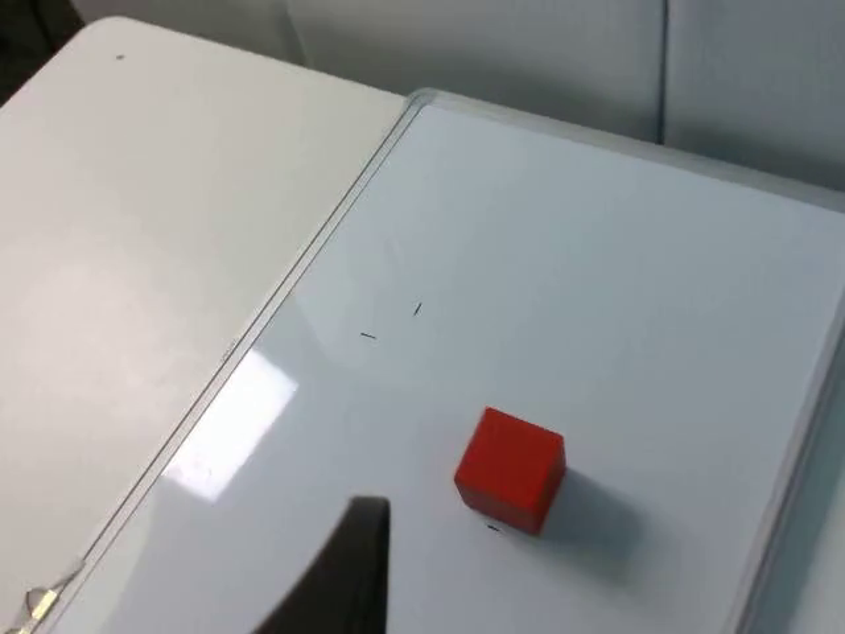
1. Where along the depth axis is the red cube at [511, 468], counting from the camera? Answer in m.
0.452 meters
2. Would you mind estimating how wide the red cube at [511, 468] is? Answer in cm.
5.7 centimeters
